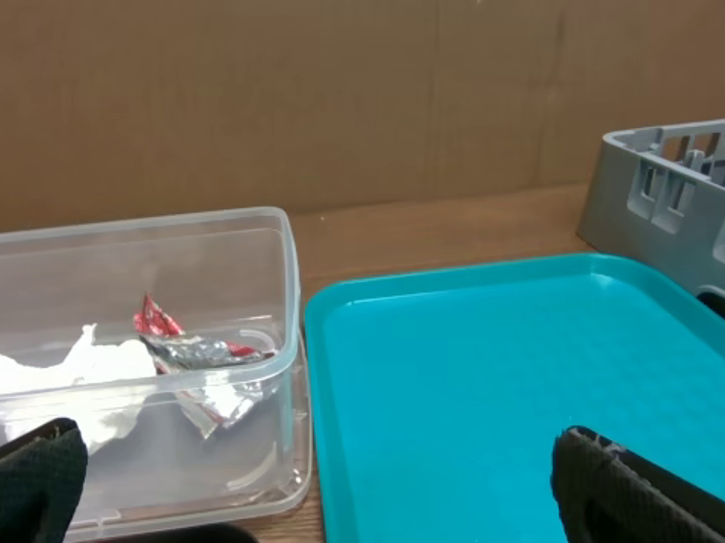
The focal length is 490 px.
For this image, determine the depth of the teal plastic tray located at (476, 356).
Options: 1433mm | 571mm | 904mm | 360mm
360mm
How far laterally do the gripper fingers have to travel to be aligned with the teal plastic tray located at (476, 356)?
Options: right: 114mm | left: 114mm
right: 114mm
